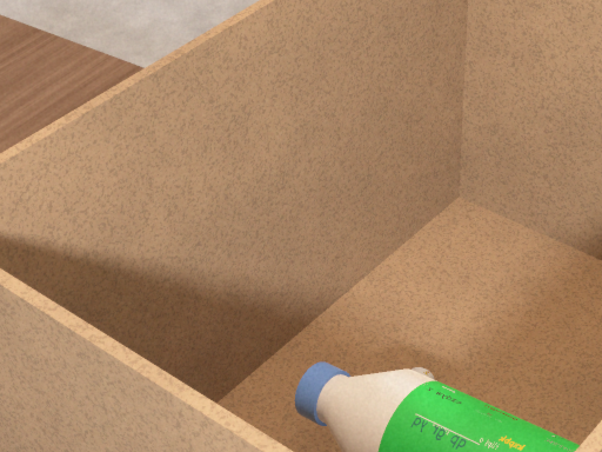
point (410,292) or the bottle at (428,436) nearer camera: The bottle at (428,436)
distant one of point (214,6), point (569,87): Point (214,6)
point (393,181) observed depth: 74.0 cm
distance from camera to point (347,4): 63.2 cm
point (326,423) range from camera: 62.7 cm
